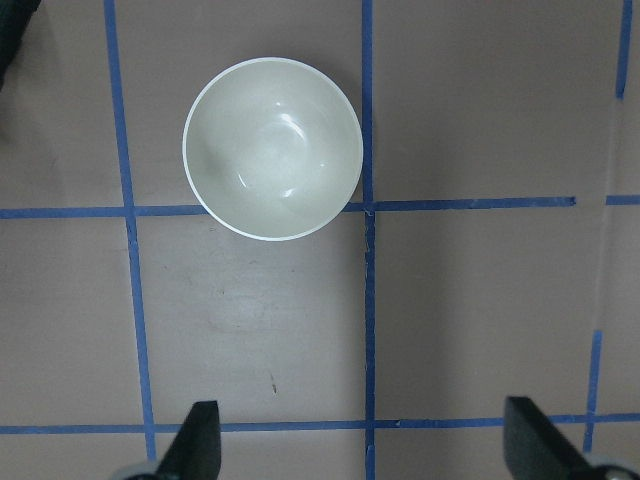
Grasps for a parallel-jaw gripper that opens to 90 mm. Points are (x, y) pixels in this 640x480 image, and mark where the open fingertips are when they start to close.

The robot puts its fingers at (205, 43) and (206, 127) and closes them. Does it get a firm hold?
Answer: No

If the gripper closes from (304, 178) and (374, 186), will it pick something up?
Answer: Yes

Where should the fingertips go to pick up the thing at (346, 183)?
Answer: [[263, 146], [298, 52]]

